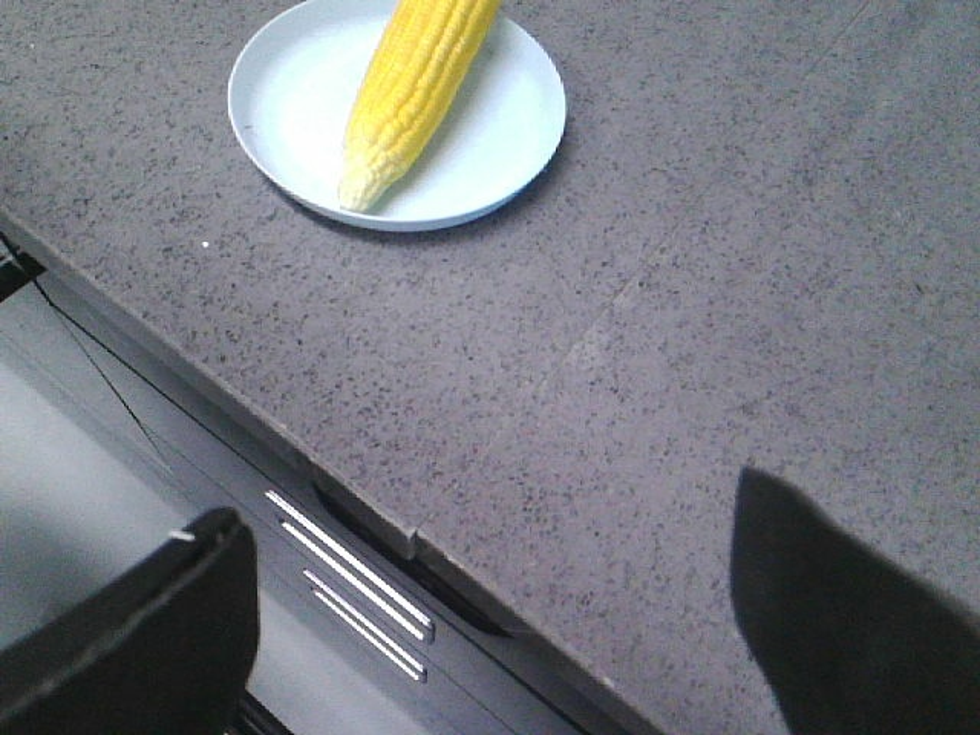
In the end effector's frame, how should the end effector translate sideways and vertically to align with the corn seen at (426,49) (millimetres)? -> left: 36, then up: 79
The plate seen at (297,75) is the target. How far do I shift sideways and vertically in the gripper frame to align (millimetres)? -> left: 114, then up: 65
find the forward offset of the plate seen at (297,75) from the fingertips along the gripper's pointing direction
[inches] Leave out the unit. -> 14.4
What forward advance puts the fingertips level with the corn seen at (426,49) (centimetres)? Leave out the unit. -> 32.0
